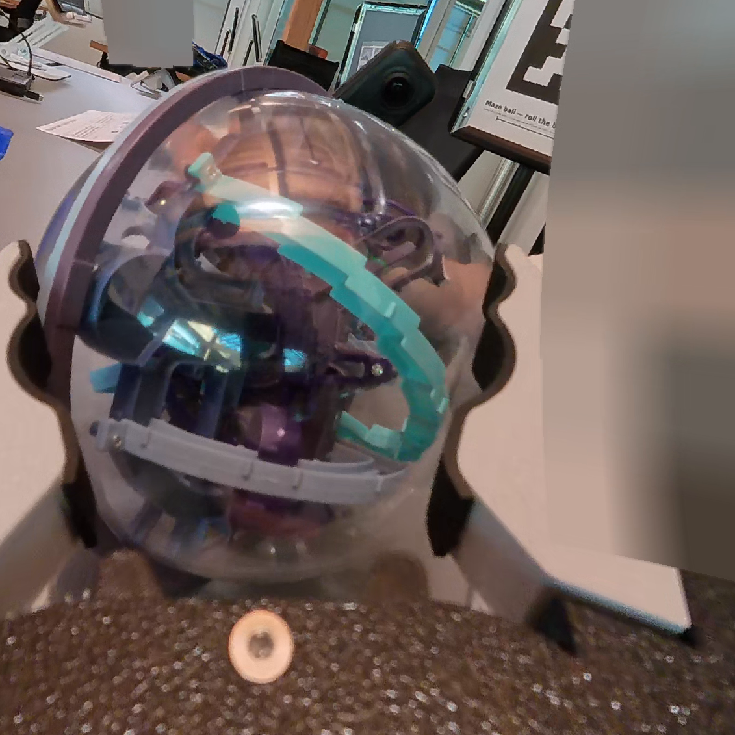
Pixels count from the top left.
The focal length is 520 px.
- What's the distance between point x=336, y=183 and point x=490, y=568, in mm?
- around 93 mm
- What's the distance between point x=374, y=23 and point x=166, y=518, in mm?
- around 1809 mm
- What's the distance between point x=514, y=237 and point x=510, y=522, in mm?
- around 3589 mm
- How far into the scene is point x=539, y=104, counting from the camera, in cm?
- around 76.9 cm
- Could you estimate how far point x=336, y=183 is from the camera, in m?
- around 0.130 m
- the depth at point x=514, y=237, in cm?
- around 344.5 cm
